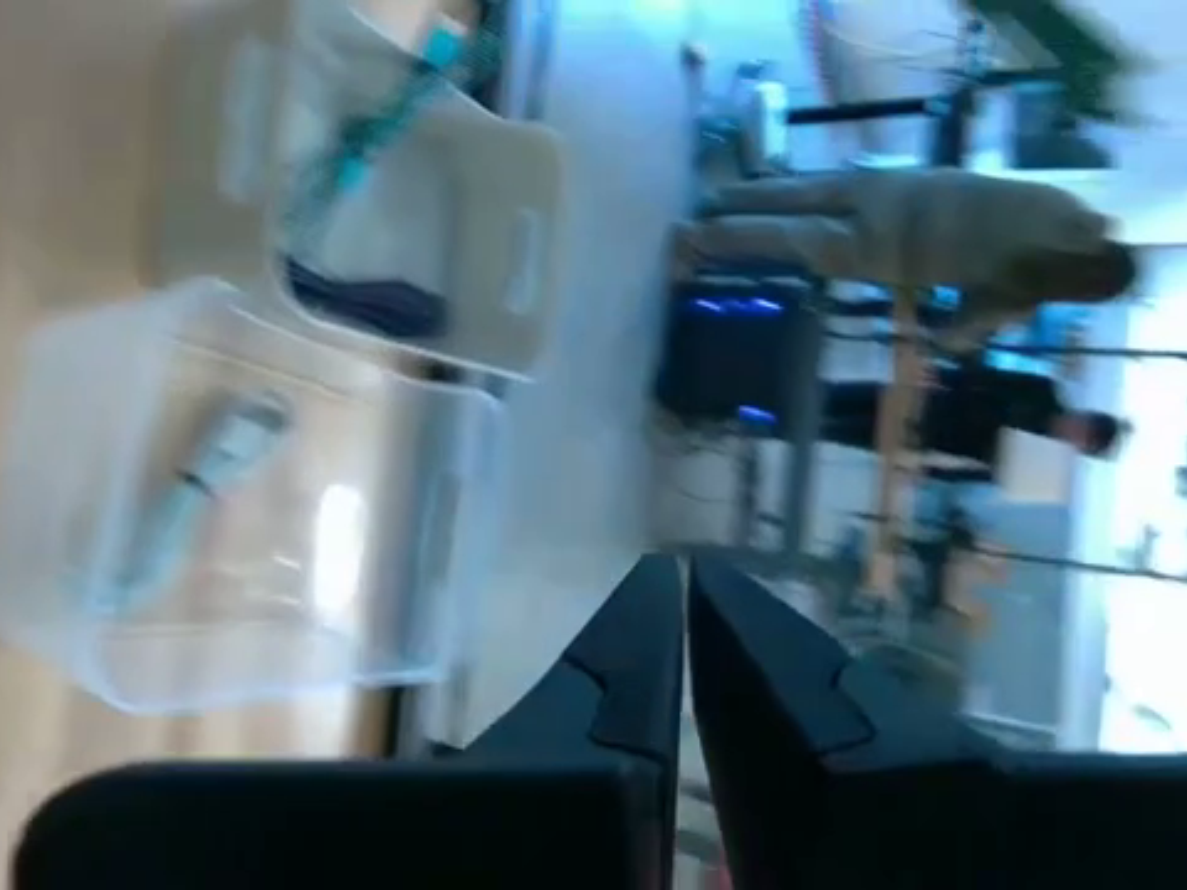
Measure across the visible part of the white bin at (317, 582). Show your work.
Real span ≈ 20.8 cm
Edges: (8, 452), (481, 577)
Span in the image = √((481 - 8)² + (577 - 452)²) = 489 px
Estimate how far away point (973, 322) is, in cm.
252.1
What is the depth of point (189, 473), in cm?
33.5
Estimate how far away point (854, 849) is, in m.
0.05
